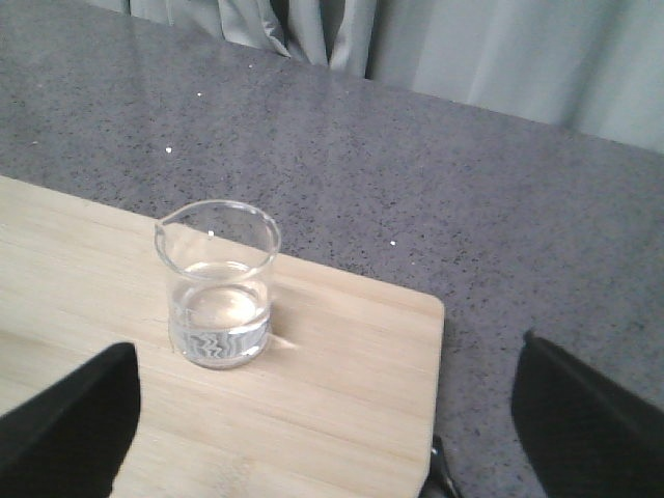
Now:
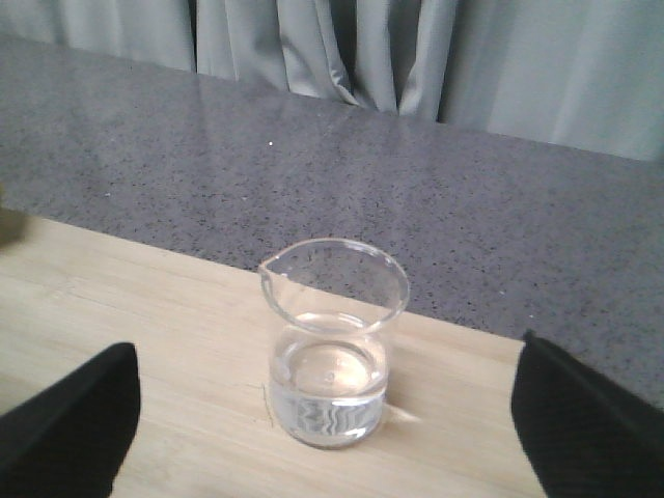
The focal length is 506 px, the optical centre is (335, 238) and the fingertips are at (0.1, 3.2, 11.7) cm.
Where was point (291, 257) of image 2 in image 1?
[183, 216]
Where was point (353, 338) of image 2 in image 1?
[243, 281]
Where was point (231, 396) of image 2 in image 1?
[140, 329]
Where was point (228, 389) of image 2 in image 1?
[138, 323]
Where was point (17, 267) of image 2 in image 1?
out of view
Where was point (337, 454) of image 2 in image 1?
[225, 373]
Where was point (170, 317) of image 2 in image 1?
[88, 262]
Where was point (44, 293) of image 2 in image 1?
out of view
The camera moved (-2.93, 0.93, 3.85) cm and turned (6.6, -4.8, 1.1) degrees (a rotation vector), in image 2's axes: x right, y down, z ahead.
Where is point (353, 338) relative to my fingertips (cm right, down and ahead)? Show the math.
Match in image 1: (243, 281)
Lens distortion: small
With the camera's turn undone = (243, 281) rotated by (-6.6, 4.8, -1.1) degrees = (287, 341)
Disparity in x = 287 - 353 = -66 px
Pixels from centre = 287 - 335 = -48 px
Depth = (focal length * move right - pixels from centre * move ahead) / disparity = (506 * (-2.93) - (-48) * 3.85) / (-66) = (-1482.58 - (-184.8)) / (-66) = -1297.78 / (-66) = 19.7 cm
Right of the camera = (x - centre x) * depth / focal length = (353 - 335) * 19.7 / 506 = 0.7 cm
Down from the camera = (y - centre y) * depth / focal length = (338 - 238) * 19.7 / 506 = 3.9 cm
From the fingertips = (right, down, depth) - fingertips = (0.7, 3.9, 19.7) - (0.1, 3.2, 11.7) = (0.6, 0.7, 8.0) cm
Between the fingers? no
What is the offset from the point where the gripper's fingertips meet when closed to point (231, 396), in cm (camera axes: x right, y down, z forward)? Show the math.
Match in image 1: (140, 329)
Lens distortion: small
With the camera's turn undone = (140, 329) rotated by (-6.6, 4.8, -1.1) degrees = (185, 391)
Disparity in x = 185 - 231 = -46 px
Pixels from centre = 185 - 335 = -150 px
Depth = (focal length * move right - pixels from centre * move ahead) / disparity = (506 * (-2.93) - (-150) * 3.85) / (-46) = (-1482.58 - (-577.5)) / (-46) = -905.08 / (-46) = 19.7 cm
Right of the camera = (x - centre x) * depth / focal length = (231 - 335) * 19.7 / 506 = -4.0 cm
Down from the camera = (y - centre y) * depth / focal length = (396 - 238) * 19.7 / 506 = 6.2 cm
From the fingertips = (right, down, depth) - fingertips = (-4.0, 6.2, 19.7) - (0.1, 3.2, 11.7) = (-4.1, 3.0, 8.0) cm
Between the fingers? no
